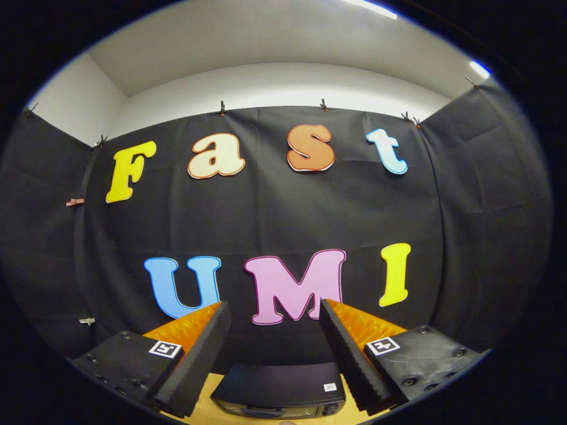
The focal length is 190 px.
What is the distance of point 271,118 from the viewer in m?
0.770

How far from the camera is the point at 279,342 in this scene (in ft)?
1.804

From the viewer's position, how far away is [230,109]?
0.797 meters

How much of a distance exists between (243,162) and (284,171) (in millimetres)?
163

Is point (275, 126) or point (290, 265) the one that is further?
point (275, 126)

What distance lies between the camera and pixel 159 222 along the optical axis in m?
0.613

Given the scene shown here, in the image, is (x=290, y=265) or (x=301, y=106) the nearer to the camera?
(x=290, y=265)

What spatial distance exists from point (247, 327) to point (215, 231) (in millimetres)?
408

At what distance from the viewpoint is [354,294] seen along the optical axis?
24.20 inches

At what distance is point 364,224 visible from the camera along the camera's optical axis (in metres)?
0.679

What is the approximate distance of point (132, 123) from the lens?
1.020 m

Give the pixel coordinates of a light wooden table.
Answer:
[206, 406]

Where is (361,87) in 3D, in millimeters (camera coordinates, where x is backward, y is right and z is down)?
(-1290, 722, -1316)

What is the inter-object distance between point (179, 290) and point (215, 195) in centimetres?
42.0

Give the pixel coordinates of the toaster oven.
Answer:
[279,383]

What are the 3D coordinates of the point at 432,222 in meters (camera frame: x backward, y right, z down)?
(-0.709, 0.700, 0.043)

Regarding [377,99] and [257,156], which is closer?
[257,156]

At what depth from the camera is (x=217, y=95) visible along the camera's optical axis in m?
1.121

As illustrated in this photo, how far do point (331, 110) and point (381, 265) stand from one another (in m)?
0.840
